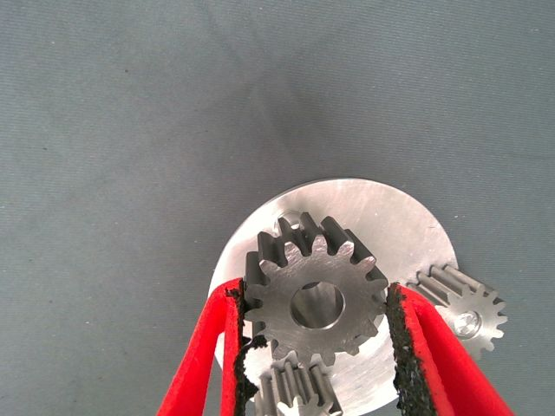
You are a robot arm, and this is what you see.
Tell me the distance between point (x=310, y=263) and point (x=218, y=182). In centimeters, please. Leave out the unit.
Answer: 8.7
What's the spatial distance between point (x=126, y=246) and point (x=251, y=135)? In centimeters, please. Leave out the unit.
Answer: 8.2
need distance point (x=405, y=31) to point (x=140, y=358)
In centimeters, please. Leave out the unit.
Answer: 21.5
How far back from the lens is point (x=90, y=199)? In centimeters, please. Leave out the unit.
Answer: 15.8
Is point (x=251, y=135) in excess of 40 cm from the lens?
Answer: No.
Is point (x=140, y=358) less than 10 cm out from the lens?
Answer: No.
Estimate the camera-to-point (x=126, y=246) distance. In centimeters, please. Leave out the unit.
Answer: 16.5
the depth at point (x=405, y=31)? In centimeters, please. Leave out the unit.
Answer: 16.4
